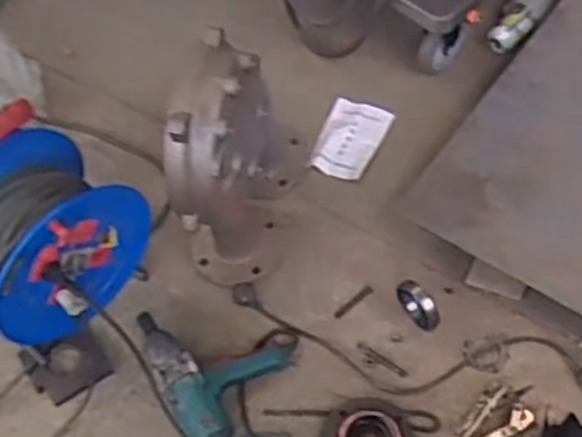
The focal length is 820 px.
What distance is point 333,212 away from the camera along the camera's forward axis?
5.119 feet

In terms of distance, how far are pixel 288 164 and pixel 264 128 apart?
0.359 ft

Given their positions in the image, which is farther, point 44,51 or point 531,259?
point 44,51

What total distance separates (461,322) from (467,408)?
0.517 ft

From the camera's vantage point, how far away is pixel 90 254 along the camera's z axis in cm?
132.3

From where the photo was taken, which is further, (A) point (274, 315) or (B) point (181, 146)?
(A) point (274, 315)

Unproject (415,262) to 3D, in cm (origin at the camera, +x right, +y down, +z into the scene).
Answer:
(22.9, 8.0, 149.8)

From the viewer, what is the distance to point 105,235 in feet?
4.385

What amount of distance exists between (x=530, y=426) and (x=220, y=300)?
0.571 metres

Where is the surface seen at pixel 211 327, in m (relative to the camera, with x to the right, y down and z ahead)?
(-0.140, 0.193, 1.444)

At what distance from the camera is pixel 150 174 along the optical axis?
170.5cm

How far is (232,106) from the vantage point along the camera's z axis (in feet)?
4.330

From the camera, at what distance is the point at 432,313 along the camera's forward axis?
134.7 cm

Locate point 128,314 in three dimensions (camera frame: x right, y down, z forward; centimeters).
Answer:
(-29.1, 17.2, 147.3)

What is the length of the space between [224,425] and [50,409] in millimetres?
328

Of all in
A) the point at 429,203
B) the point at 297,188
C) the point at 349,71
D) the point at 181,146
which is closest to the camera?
the point at 181,146

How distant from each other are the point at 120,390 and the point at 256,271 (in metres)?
0.313

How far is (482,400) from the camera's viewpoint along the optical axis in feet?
4.279

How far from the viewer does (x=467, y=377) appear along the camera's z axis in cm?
133.8

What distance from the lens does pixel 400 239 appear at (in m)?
1.536

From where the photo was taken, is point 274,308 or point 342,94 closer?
point 274,308

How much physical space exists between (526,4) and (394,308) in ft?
2.330

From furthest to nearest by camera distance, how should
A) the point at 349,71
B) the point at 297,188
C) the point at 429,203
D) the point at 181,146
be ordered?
the point at 349,71 > the point at 297,188 > the point at 429,203 > the point at 181,146
